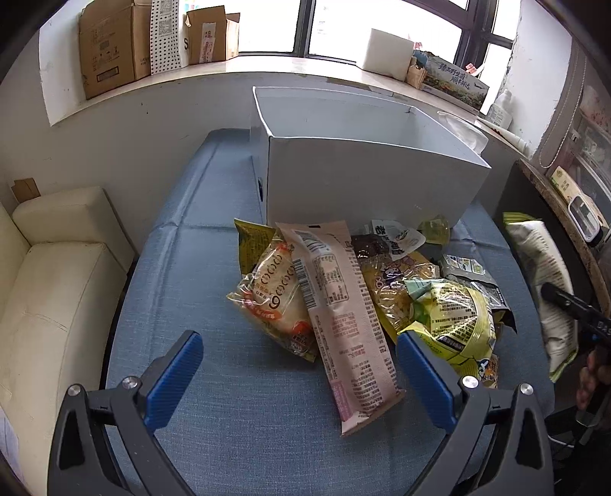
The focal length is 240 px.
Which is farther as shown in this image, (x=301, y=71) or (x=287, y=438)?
(x=301, y=71)

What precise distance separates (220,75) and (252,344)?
46.8cm

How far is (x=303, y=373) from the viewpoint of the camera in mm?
175

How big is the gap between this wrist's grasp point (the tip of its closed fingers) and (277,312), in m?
0.042

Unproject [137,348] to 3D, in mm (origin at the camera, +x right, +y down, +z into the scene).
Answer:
(-148, 75, 163)

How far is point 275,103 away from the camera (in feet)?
0.950

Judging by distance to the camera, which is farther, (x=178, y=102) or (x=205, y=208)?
(x=178, y=102)

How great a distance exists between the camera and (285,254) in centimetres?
18.7

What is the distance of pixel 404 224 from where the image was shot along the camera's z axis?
0.271 metres

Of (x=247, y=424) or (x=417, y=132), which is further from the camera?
(x=417, y=132)

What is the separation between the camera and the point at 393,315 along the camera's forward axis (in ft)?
0.608

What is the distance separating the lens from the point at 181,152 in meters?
0.455

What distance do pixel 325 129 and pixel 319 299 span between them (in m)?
0.304

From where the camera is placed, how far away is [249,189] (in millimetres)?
298

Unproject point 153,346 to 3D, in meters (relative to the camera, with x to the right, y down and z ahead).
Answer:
(-0.130, 0.072, 0.168)

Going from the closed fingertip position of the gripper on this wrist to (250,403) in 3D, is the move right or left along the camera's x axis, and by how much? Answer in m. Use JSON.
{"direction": "left", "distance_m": 0.039}

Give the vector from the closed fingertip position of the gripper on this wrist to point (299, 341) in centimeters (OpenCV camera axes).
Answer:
(-0.2, 2.4, 4.2)

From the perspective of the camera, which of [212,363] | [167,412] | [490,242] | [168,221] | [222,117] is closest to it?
[167,412]

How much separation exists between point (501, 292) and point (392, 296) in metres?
0.217

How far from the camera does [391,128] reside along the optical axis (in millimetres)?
353

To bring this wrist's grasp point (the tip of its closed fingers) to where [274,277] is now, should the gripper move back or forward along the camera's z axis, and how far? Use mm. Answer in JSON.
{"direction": "forward", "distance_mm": 46}

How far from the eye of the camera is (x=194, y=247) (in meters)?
0.234

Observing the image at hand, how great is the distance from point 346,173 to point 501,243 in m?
0.350

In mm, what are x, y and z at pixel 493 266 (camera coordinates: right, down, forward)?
(296, 3, 273)

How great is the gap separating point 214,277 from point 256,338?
0.074 m

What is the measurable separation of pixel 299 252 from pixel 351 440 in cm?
15.8

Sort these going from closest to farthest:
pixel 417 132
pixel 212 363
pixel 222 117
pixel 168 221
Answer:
pixel 212 363 < pixel 168 221 < pixel 417 132 < pixel 222 117
